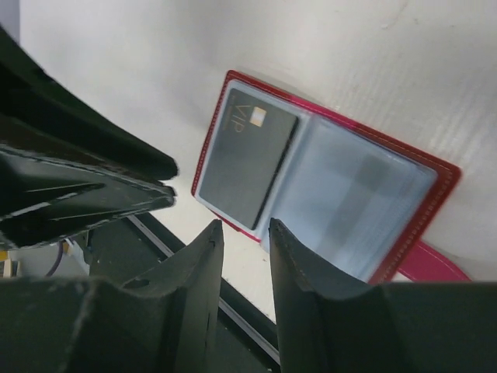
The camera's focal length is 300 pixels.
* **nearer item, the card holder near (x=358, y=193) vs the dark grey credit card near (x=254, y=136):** the card holder
